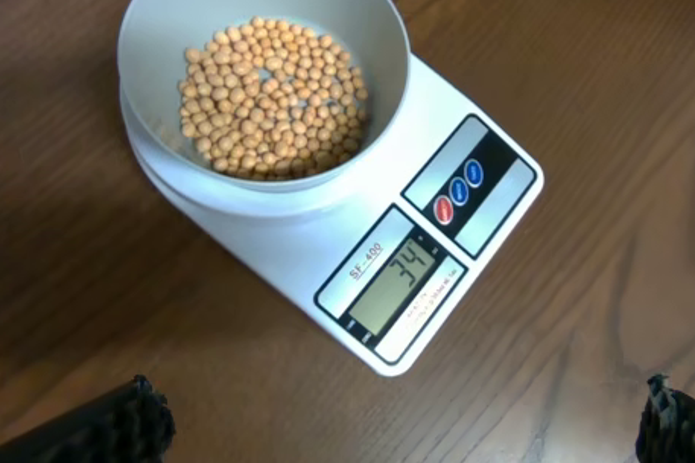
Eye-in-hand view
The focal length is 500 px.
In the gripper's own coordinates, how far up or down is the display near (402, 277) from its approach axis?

Down: 6.1 centimeters.

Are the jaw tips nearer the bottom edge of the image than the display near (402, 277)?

Yes.

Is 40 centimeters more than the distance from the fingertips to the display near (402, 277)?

Yes.

